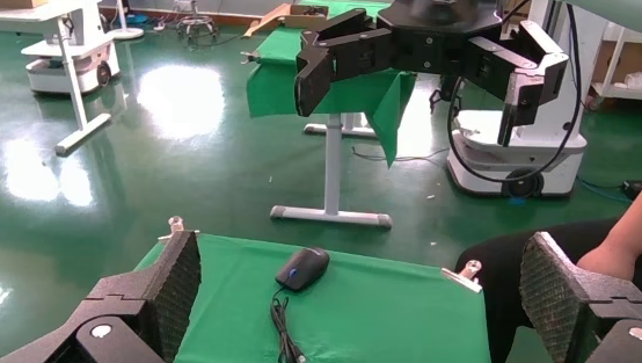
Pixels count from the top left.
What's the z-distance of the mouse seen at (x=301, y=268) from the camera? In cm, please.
86.3

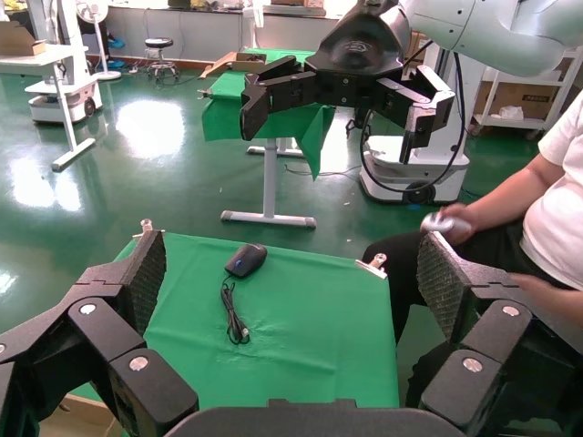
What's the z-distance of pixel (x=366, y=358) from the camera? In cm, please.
70.4

